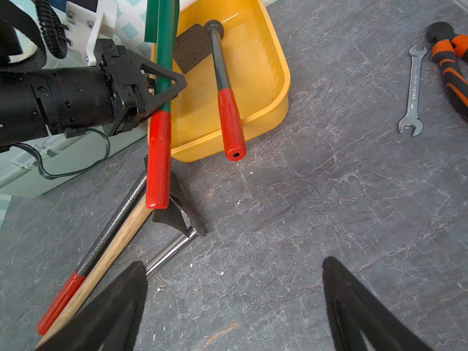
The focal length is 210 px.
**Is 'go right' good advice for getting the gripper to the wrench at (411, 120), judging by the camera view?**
yes

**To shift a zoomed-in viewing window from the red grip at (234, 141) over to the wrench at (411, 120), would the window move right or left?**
right

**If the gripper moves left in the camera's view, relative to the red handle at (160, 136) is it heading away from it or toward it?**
toward it

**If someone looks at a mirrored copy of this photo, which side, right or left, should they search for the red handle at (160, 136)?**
right

